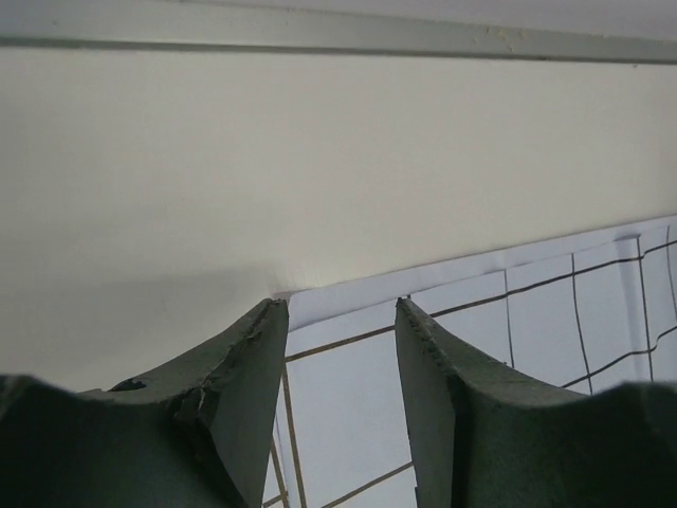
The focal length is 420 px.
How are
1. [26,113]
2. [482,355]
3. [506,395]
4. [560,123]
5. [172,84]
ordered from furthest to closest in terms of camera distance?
[560,123] → [172,84] → [26,113] → [482,355] → [506,395]

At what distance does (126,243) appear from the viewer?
0.177 metres

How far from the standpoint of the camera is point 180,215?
0.188 m

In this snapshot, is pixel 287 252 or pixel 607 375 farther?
pixel 607 375

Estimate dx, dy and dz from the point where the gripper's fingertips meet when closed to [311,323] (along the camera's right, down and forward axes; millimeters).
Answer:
(-14, 16, 66)

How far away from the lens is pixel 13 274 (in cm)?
15.7

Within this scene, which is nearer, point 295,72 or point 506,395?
point 506,395

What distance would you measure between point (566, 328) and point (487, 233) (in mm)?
107

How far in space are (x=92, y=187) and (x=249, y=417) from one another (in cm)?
13.1

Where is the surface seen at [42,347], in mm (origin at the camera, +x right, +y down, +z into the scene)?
(-116, 35, 160)

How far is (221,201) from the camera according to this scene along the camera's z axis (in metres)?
0.197

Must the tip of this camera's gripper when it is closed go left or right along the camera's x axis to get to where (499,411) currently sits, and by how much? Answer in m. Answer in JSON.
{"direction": "right", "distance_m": 0.020}

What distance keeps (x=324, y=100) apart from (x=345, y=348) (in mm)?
136

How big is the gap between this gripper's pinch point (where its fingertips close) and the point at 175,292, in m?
0.082

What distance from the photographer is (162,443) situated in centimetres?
5.2

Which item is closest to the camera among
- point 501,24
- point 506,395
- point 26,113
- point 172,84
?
point 506,395

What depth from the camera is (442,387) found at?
7.7 cm

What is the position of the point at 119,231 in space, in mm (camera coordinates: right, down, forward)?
(-94, -11, 175)

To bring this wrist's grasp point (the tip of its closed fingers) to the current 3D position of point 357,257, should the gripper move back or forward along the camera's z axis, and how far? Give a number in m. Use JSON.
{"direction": "forward", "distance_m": 0.082}

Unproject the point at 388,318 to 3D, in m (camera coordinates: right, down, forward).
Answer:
(0.029, 0.034, 0.238)

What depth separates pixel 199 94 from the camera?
0.194 meters

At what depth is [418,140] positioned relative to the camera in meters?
0.257

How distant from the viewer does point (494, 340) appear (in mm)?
276

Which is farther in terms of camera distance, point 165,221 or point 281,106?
point 281,106

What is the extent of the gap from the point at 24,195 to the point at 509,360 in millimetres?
285

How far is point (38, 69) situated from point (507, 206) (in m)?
0.274

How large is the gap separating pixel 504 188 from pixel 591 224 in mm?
106
